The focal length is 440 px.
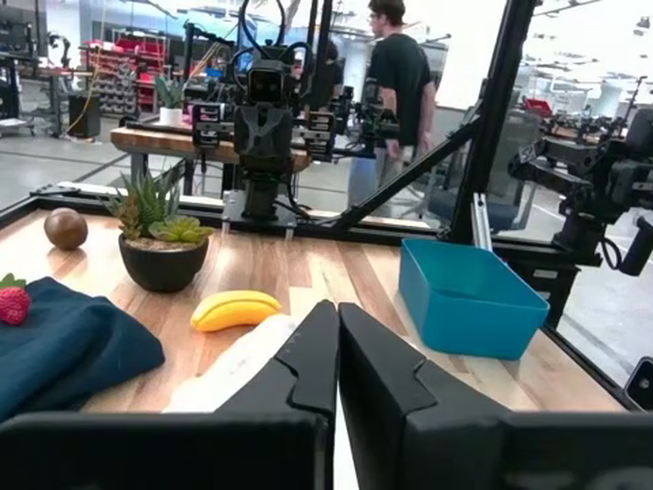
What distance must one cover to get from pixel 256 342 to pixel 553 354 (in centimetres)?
35.8

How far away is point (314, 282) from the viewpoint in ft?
2.02

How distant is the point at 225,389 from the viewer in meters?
0.31

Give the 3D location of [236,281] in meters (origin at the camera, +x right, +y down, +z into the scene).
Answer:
(-0.120, 0.048, 0.579)

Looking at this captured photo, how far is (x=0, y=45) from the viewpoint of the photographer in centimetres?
427.7

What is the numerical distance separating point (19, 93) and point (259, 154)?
5441mm

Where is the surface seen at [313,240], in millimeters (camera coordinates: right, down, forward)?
(-24, -8, 784)

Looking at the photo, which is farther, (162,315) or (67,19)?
(67,19)

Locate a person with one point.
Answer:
(389, 82)

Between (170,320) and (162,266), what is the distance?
6.7cm

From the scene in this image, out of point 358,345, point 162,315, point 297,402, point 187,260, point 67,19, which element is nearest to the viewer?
point 297,402

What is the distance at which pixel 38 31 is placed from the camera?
422.4 cm

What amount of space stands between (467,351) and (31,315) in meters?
0.45

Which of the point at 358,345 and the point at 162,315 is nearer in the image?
the point at 358,345

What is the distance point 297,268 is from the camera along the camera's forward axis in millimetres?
649

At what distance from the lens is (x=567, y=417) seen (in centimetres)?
3.7

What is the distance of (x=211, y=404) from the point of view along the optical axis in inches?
11.49

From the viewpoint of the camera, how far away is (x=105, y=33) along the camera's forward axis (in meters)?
4.19
